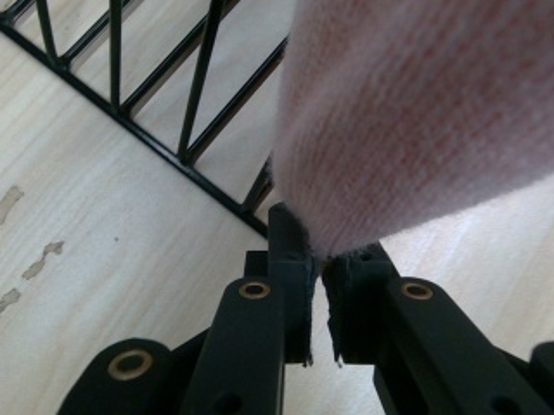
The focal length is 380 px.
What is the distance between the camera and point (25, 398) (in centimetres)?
13.5

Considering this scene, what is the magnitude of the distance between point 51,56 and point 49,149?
3.8 cm

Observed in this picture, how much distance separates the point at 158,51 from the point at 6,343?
0.129 meters

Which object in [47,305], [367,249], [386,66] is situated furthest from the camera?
[47,305]

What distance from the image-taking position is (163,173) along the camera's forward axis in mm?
151

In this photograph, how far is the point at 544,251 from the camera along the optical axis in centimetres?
15.8

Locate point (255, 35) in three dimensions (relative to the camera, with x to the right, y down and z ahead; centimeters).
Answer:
(-0.9, -7.5, 16.3)

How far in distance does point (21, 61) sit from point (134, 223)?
84 mm

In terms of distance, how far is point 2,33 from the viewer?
156mm

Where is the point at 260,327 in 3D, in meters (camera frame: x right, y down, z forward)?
(-0.003, 0.020, 0.063)

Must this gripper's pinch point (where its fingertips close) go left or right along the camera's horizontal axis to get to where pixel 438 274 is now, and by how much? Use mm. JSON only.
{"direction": "right", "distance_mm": 56}

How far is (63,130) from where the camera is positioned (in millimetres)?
151

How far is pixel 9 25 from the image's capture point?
156mm

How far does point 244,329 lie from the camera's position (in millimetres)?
63

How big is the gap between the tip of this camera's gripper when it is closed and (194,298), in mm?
59

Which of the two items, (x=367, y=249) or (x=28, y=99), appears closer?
(x=367, y=249)

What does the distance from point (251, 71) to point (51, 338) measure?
131mm

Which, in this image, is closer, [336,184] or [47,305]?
[336,184]

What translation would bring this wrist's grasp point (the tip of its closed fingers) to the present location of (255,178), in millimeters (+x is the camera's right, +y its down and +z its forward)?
(-19, -19, 40)

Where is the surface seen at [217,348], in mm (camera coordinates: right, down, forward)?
(-9, 22, 58)

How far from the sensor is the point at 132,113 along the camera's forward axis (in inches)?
6.07

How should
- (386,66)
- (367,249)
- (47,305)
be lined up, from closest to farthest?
(386,66) < (367,249) < (47,305)

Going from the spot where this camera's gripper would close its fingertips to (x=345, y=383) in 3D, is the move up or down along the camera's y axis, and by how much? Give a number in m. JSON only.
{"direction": "down", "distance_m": 0.061}

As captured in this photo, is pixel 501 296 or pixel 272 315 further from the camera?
pixel 501 296

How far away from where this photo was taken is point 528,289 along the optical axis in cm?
15.5

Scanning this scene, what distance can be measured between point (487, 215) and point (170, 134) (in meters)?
0.137
